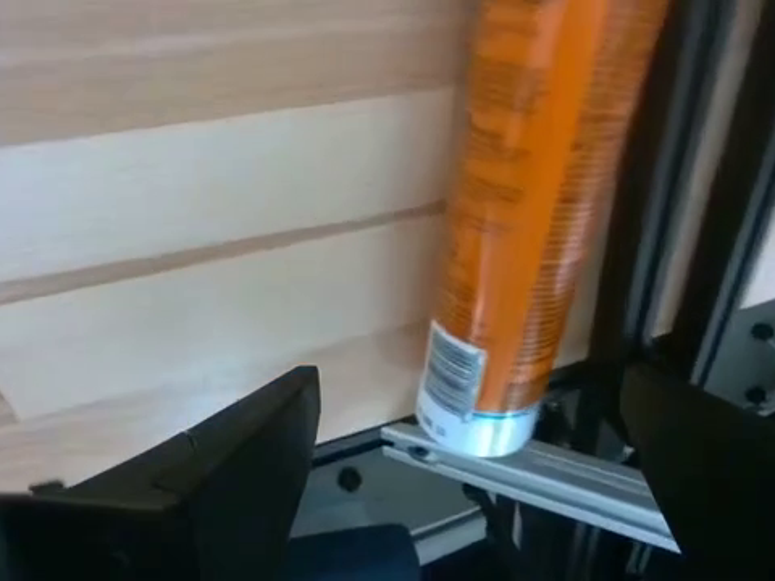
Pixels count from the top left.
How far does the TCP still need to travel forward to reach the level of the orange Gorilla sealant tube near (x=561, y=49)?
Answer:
5.2 cm
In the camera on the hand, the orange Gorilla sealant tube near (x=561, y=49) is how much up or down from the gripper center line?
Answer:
Up by 6.6 cm
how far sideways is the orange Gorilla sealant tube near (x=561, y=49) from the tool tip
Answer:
Right by 2.6 cm
